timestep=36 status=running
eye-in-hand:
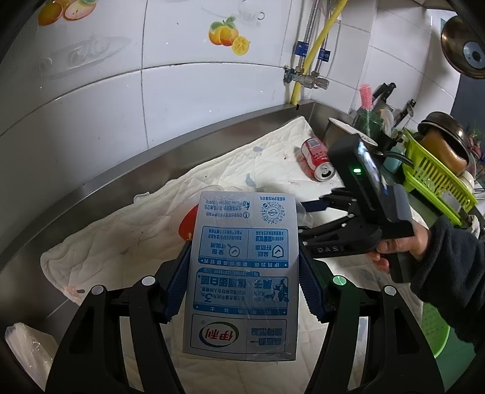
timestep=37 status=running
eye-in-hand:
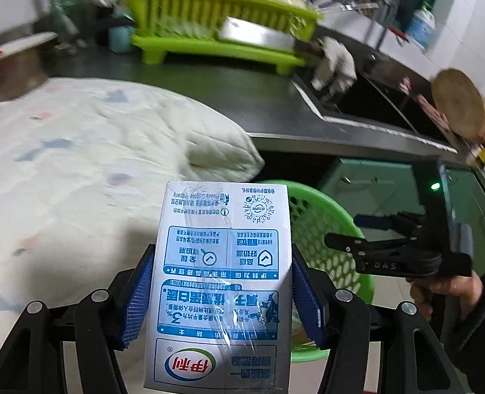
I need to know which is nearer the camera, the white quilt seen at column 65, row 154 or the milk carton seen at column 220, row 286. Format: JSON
{"result": "milk carton"}
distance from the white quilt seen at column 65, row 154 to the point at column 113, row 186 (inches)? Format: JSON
{"result_in": 3.5}
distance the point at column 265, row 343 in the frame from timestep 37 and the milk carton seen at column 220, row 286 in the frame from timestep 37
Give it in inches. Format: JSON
{"result_in": 1.2}
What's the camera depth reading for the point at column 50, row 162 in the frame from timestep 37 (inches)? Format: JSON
{"result_in": 8.4}
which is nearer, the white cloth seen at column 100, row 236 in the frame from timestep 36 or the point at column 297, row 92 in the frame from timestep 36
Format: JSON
{"result": "white cloth seen at column 100, row 236 in the frame from timestep 36"}
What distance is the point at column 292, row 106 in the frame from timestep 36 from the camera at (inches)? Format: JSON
{"result_in": 18.9}
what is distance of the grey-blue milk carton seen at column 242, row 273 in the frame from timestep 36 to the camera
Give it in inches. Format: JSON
{"result_in": 3.7}
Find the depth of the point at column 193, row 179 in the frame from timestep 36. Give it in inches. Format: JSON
{"result_in": 10.7}
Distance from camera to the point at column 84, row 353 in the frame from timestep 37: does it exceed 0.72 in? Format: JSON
{"result": true}
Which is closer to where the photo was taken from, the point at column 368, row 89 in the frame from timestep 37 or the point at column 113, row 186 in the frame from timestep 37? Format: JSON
{"result": "point at column 113, row 186 in the frame from timestep 37"}
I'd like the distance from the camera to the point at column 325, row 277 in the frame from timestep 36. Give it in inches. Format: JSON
{"result_in": 3.0}
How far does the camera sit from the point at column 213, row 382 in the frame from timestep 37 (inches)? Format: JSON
{"result_in": 3.0}
